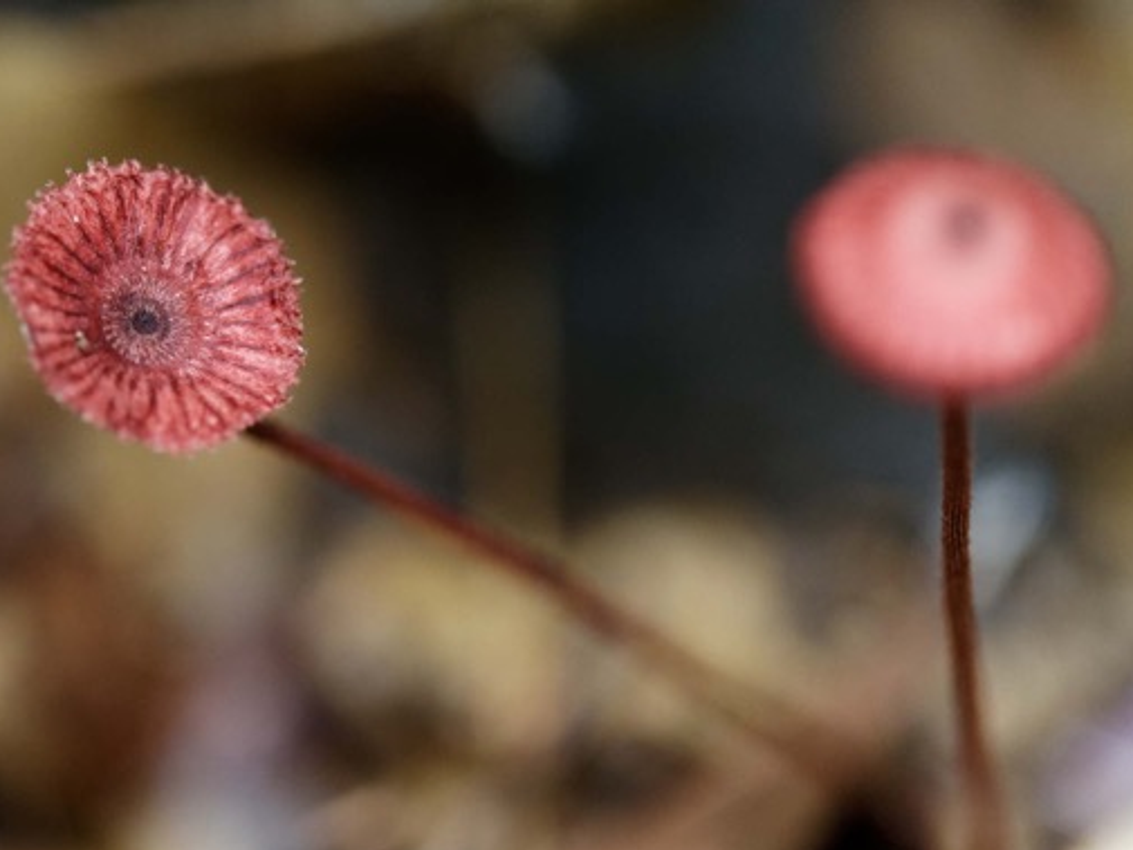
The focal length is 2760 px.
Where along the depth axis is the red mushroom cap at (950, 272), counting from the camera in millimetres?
It's about 81 millimetres away.

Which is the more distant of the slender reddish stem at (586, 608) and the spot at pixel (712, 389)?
The spot at pixel (712, 389) is farther.

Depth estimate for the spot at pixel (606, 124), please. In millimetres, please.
The depth is 114 millimetres.

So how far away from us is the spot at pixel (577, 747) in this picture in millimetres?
101 millimetres or so.

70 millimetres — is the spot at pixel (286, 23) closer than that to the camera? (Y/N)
N

